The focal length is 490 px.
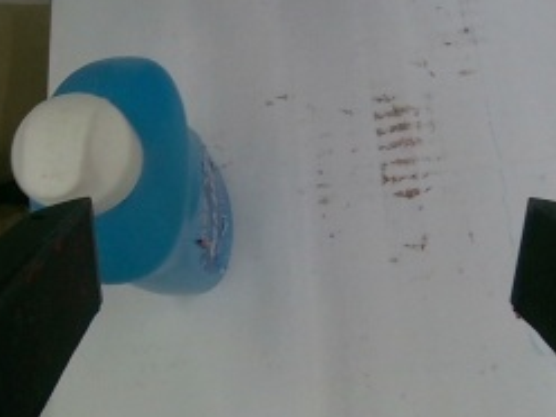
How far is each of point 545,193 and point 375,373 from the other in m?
0.159

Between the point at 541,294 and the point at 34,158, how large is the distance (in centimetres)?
11.4

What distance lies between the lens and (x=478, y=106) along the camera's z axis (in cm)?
33.1

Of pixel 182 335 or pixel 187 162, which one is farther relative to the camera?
pixel 182 335

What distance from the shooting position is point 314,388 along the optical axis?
29.7cm

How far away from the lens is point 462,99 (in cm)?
33.1

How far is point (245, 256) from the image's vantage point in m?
0.312

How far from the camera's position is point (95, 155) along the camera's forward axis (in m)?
0.120

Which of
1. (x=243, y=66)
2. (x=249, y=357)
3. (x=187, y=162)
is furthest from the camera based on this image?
(x=243, y=66)

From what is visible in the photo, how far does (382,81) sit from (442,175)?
7.6 cm

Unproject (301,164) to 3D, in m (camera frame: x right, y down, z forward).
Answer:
(0.015, -0.029, 0.322)

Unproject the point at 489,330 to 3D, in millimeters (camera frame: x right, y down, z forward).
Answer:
(129, 75, 305)

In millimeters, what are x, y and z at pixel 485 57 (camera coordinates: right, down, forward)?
(143, -105, 337)

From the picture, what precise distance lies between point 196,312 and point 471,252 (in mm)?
178

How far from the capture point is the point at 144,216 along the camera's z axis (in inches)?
5.71

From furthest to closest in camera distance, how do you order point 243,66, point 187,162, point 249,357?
point 243,66 → point 249,357 → point 187,162

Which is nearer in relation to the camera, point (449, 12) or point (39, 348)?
point (39, 348)

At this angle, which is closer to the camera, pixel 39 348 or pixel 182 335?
pixel 39 348

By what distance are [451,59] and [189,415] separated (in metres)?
0.289

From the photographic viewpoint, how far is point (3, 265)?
69 mm

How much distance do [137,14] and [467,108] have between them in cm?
24.0

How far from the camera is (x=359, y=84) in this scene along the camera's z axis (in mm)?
332

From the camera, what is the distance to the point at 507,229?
316 millimetres
